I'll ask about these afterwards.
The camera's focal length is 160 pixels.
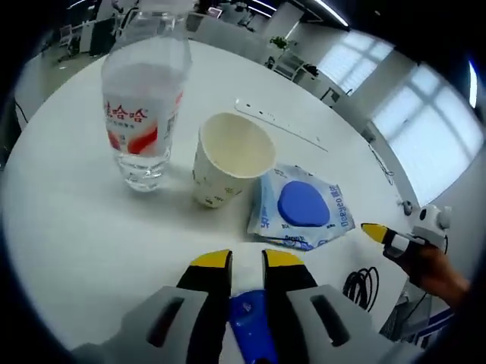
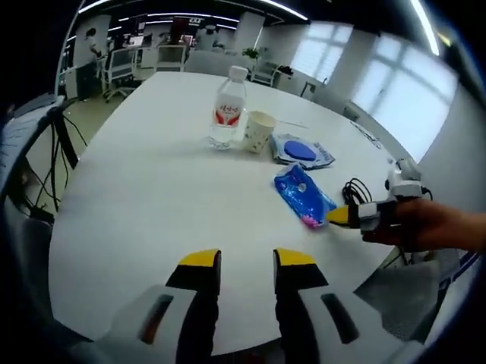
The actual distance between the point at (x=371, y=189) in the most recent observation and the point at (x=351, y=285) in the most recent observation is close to 40.8 cm.
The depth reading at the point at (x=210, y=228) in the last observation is 21.6 cm.
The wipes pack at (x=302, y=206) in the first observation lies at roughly 22.5 cm from the camera.
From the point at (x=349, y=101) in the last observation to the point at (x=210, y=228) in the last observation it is 314.1 cm.
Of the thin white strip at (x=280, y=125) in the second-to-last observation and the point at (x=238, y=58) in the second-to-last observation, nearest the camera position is the thin white strip at (x=280, y=125) in the second-to-last observation.
